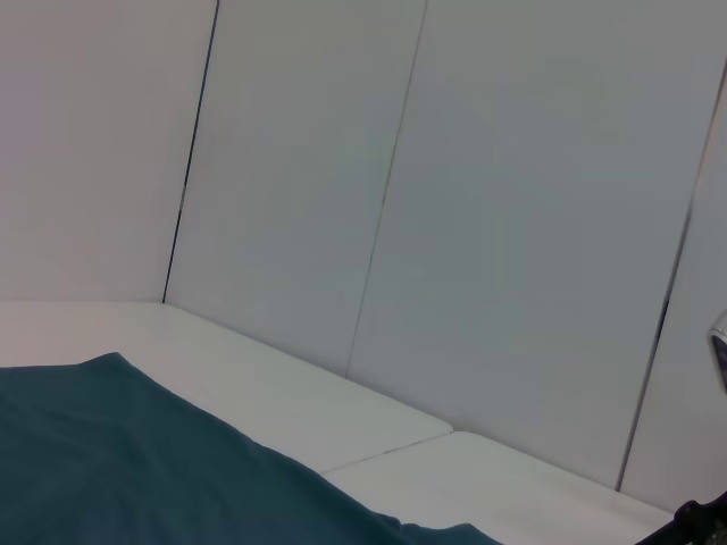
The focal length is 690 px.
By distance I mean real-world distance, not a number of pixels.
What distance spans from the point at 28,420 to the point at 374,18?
69.0 centimetres

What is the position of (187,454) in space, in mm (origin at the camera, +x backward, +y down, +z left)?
(-592, 151, 143)

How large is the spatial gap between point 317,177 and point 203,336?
288 millimetres

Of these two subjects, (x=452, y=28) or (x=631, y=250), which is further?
(x=452, y=28)

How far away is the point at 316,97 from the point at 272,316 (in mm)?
337

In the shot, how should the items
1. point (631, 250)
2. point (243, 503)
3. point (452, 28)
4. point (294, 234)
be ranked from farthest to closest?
point (294, 234) → point (452, 28) → point (631, 250) → point (243, 503)

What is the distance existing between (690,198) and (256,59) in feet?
2.202

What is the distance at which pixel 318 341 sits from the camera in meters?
1.013

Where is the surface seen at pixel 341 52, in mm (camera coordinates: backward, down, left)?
(-1006, -326, 22)

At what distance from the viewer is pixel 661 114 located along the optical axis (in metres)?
0.760

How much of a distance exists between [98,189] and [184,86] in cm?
21.9

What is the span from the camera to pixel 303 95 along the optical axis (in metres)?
1.039

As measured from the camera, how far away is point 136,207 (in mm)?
1103

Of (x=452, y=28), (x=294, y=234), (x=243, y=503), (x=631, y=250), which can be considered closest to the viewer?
(x=243, y=503)

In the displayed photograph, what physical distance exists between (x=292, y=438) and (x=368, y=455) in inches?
3.07

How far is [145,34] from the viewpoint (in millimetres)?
1044

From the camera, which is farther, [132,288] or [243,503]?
[132,288]

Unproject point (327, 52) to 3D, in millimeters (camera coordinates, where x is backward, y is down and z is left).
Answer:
(-1018, -330, 42)

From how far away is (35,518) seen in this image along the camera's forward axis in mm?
445

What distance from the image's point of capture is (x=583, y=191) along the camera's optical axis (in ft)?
2.640

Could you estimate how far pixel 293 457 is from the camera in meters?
0.649

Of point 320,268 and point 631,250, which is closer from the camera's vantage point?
point 631,250

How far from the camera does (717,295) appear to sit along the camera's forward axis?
0.722 meters
